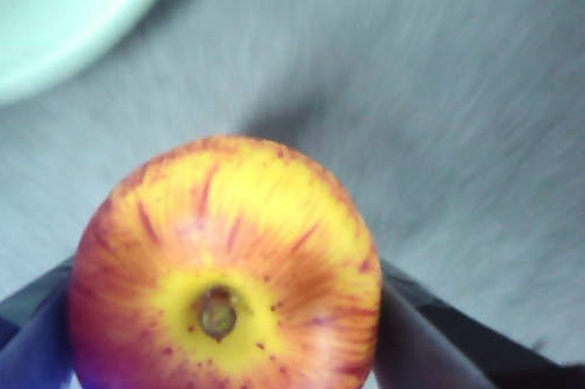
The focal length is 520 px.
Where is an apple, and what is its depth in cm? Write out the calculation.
Pixel: (227, 276)
Endpoints: (69, 289), (379, 289)
Size in the image = 379 - 69 = 310 px
Physical size: about 6.1 cm
Depth = focal length * physical size / size in the image = 520 * 6.1 / 310 = 10.2 cm
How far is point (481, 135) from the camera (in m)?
0.173
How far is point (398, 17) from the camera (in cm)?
17.3
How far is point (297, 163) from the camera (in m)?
0.103
